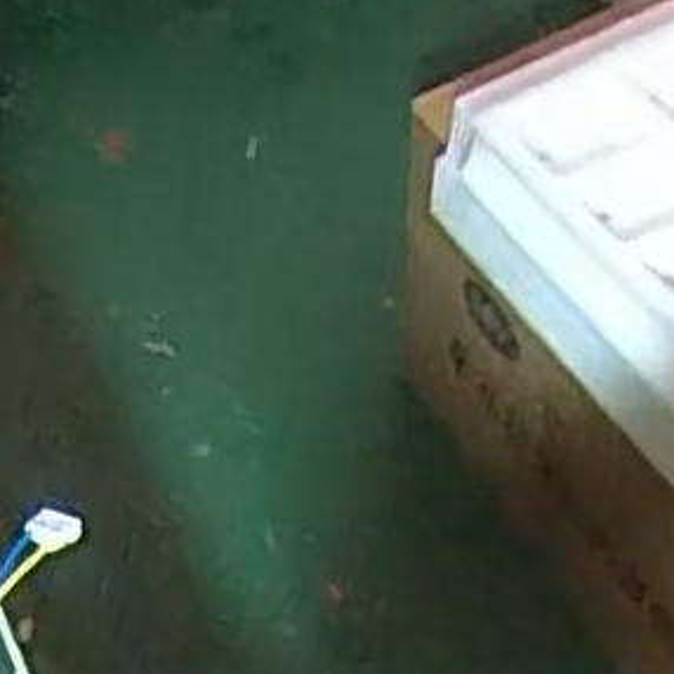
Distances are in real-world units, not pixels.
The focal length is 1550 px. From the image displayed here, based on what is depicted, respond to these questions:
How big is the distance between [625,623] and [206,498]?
1.450 ft

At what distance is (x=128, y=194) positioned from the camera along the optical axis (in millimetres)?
1885

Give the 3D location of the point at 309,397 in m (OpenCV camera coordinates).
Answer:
(-0.029, 0.064, 1.654)

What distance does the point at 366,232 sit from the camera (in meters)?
1.859

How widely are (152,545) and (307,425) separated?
0.689ft

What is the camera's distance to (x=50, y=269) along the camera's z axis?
6.193 ft

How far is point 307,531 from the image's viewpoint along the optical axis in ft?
5.105

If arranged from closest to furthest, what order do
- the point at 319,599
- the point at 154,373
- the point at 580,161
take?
the point at 580,161
the point at 319,599
the point at 154,373

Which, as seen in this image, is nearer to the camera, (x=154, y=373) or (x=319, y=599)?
(x=319, y=599)

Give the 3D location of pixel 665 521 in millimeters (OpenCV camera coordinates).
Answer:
(290, 165, 1399)

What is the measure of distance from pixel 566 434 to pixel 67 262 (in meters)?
0.721

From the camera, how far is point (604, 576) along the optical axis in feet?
4.694

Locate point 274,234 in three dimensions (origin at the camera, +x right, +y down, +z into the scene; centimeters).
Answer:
(-7.5, -12.1, 185.4)

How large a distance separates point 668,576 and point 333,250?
624 mm

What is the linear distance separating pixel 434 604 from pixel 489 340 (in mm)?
255

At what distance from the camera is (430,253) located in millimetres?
1503

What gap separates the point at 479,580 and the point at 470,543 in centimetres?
3.7

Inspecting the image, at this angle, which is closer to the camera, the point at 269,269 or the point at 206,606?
the point at 206,606

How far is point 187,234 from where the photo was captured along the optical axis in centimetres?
183.4

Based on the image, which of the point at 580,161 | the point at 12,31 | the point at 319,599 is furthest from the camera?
the point at 12,31

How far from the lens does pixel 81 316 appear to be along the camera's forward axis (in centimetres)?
182.1

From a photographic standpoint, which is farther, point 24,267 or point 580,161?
point 24,267

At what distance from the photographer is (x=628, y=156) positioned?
114.4 cm
